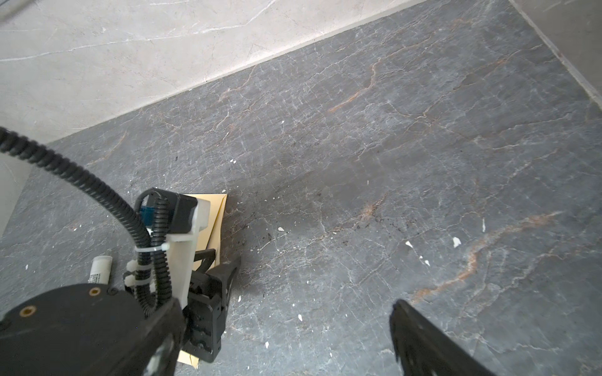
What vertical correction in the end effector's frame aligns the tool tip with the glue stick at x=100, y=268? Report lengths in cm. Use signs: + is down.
18.2

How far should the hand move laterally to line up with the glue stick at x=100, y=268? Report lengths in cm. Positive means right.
-30.8

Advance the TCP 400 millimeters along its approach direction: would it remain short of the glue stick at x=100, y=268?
No.

